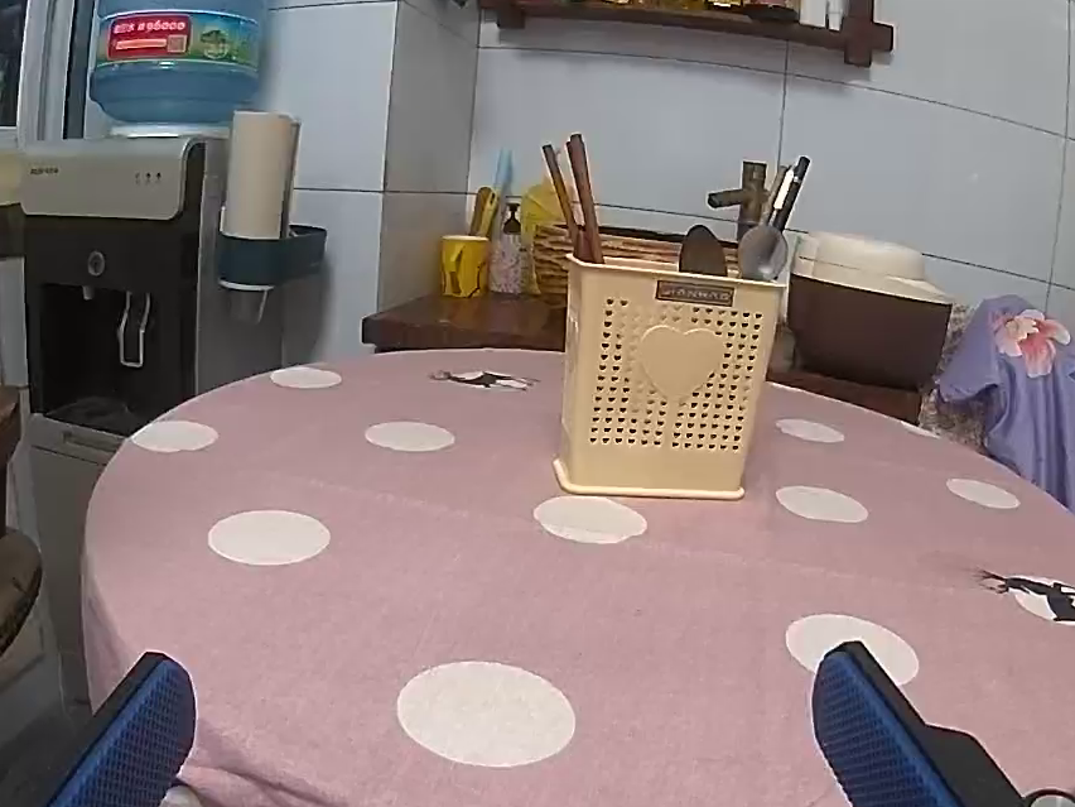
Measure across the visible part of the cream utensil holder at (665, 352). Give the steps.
Real size ≈ 13.4 cm
Opposite edges: (564, 373), (759, 395)
Apparent size = √((759 − 564)² + (395 − 373)²) = 196 px
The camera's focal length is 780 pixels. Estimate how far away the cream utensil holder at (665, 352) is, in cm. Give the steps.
Distance = focal length × real size ÷ apparent size = 780 × 13.4 ÷ 196 = 53.3 cm
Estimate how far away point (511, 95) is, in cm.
139.2
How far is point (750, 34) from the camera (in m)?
1.23
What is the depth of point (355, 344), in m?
1.18
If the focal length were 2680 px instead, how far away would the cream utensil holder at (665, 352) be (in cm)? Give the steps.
Distance = focal length × real size ÷ apparent size = 2680 × 13.4 ÷ 196 = 183.2 cm
